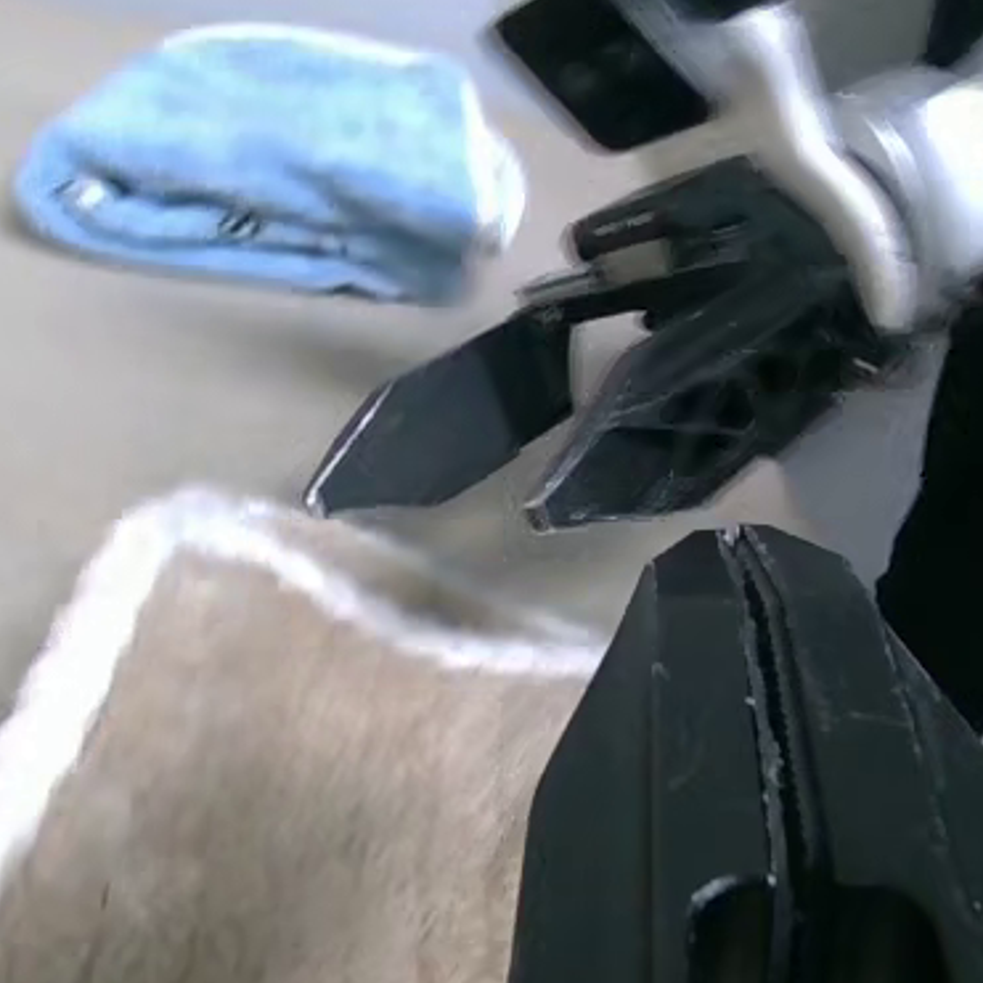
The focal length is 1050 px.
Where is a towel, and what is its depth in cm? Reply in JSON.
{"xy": [279, 157], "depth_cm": 35.2}
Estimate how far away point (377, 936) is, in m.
0.165
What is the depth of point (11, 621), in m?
0.213
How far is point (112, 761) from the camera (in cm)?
17.0
